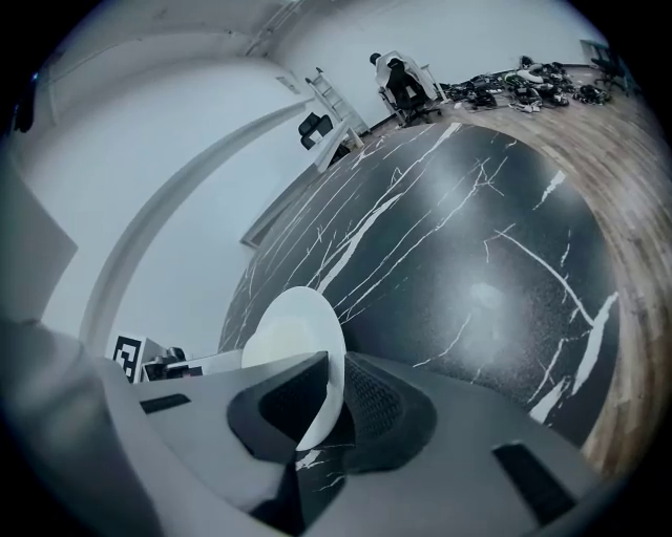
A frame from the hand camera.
<question>What's the length of the vector from the surface at (477, 229) to the food at (277, 341), in m?</question>
<answer>Around 0.207 meters, point to point.</answer>
<question>From the camera, how far is the surface at (364, 279), in m?</question>
<answer>Around 0.150 meters.</answer>
<question>Tell me: the food at (277, 341) or the surface at (269, 290), which is nearer the camera?</question>
<answer>Looks like the food at (277, 341).</answer>
<question>From the camera's point of view, which is nearer: the surface at (331, 205) or the surface at (273, 199)?</question>
<answer>The surface at (331, 205) is closer.</answer>
<question>I'd like the distance from the camera to the surface at (393, 167). [m]</question>
<answer>It's roughly 0.215 meters from the lens.</answer>
<question>Quick one: depth of the surface at (477, 229), in m?</question>
<answer>Depth: 0.095 meters.</answer>
